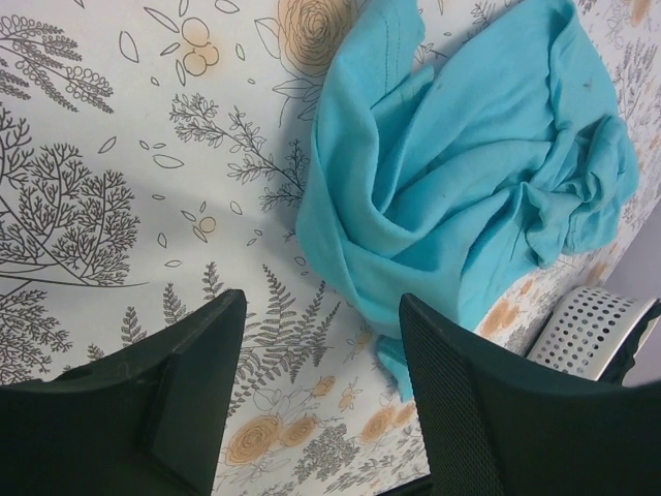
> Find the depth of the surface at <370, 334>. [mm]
290 millimetres
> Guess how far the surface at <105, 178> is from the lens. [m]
0.14 metres
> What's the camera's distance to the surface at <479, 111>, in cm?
23 centimetres
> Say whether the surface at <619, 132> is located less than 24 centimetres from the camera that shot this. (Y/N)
N
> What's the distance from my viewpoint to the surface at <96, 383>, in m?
0.06 metres
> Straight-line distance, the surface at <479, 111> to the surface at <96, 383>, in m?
0.23 metres
